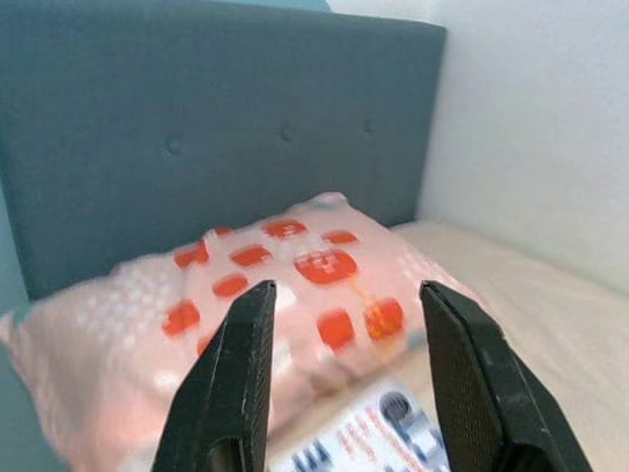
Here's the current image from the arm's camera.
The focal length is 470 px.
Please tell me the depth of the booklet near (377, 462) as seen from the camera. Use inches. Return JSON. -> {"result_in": 20.2}
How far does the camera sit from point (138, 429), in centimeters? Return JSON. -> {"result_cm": 46.4}
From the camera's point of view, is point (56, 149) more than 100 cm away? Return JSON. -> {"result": false}
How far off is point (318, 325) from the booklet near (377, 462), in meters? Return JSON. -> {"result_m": 0.164}
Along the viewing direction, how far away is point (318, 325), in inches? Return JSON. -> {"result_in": 22.8}
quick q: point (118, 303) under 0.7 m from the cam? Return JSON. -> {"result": true}
